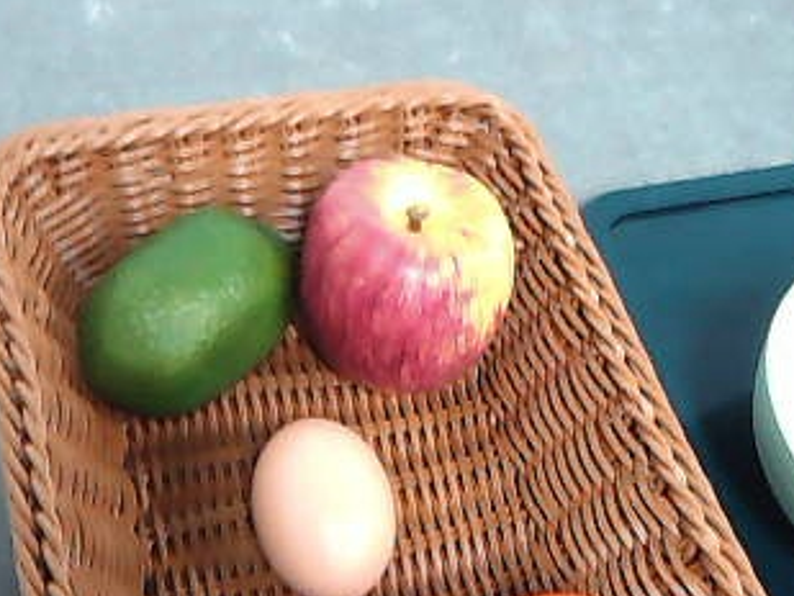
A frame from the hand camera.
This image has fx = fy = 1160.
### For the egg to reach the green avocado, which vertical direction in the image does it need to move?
Up.

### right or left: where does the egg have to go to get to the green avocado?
Left.

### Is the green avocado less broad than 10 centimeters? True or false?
True.

